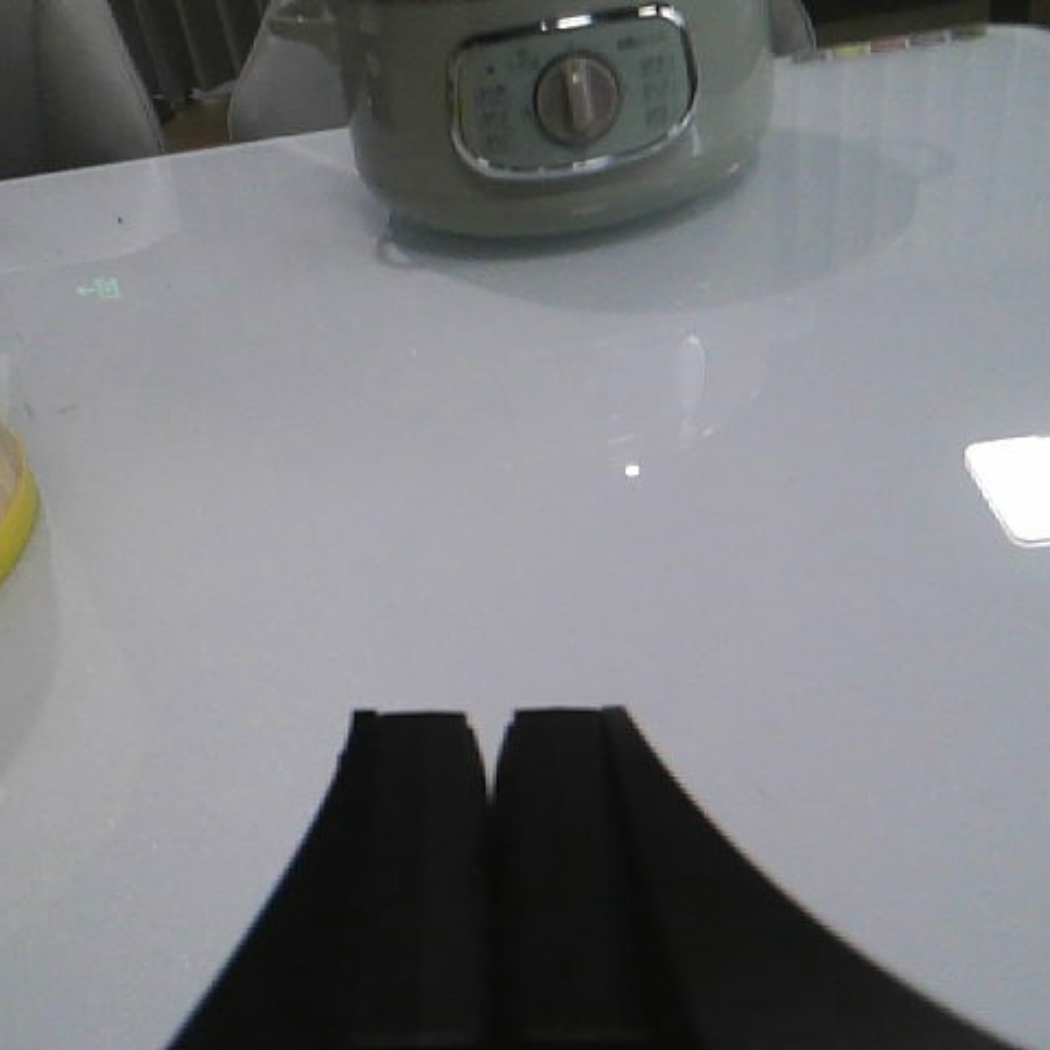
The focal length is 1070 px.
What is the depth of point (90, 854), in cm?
30.6
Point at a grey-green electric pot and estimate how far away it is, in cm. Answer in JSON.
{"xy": [508, 119], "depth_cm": 53.0}
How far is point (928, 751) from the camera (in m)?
0.29
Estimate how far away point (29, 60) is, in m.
0.97
